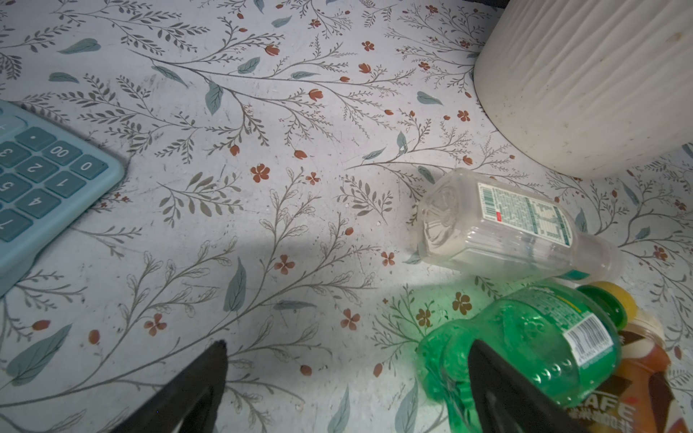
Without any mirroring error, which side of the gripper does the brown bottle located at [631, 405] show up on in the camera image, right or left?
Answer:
right
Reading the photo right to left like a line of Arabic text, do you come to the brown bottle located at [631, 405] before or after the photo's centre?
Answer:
before
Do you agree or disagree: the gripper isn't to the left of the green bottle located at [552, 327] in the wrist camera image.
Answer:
disagree
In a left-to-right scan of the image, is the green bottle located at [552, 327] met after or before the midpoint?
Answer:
after
